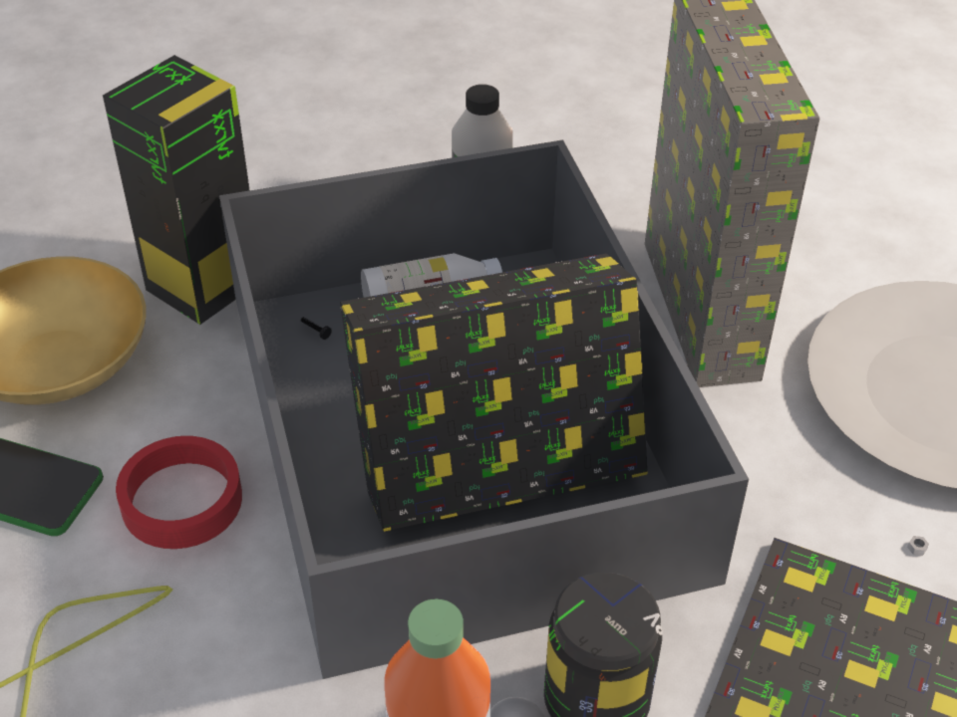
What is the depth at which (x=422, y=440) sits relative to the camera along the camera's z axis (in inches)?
38.61

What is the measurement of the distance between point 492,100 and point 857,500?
0.462 metres

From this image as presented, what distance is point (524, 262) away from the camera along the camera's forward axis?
1251mm

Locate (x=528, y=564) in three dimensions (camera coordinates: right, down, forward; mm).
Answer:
(34, 138, 914)

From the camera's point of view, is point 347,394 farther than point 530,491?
Yes

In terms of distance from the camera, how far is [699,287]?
1101 millimetres

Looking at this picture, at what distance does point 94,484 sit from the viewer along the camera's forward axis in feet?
3.462

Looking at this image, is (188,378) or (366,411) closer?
(366,411)

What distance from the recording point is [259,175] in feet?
4.414

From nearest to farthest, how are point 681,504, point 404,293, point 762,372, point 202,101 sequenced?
point 681,504, point 404,293, point 202,101, point 762,372

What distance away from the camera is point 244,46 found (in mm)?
1512

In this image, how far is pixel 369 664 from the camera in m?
0.945

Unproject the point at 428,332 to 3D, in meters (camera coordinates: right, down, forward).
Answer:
(-0.035, -0.018, 0.951)

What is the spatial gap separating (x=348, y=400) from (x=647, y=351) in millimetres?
252

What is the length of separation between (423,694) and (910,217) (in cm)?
77.5

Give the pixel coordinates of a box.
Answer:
(727, 185)

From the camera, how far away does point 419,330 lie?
949mm

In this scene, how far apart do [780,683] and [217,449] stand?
454 millimetres
